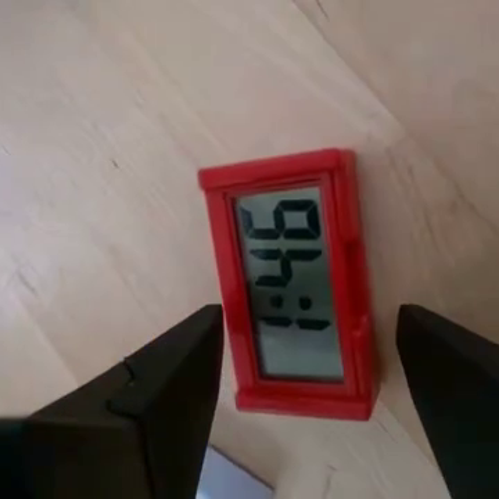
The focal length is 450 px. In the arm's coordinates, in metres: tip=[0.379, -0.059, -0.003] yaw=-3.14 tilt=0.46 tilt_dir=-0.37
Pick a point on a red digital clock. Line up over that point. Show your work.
Red digital clock: pixel (291, 284)
Where the gripper would land: (319, 322)
Offset right in the picture ~ -0.006 m
Offset up in the picture ~ 0.010 m
Picture right, in the arm's axes = (cos(yaw), sin(yaw)) = (cos(-3.14), sin(-3.14)) = (-1.000, -0.002)
Picture up, in the arm's axes = (-sin(yaw), cos(yaw)) = (0.002, -1.000)
Move = offset right * picture right + offset up * picture up = -0.006 * (-1.000, -0.002) + 0.010 * (0.002, -1.000) = (0.006, -0.010) m
Goal = tip + move = (0.379, -0.059) + (0.006, -0.010) = (0.385, -0.069) m
Distance to move = sqrt(0.006**2 + (-0.010)**2) = 0.012 m
Lined up to begin with (within 0.02 m)? 0.012 < 0.02, so yes
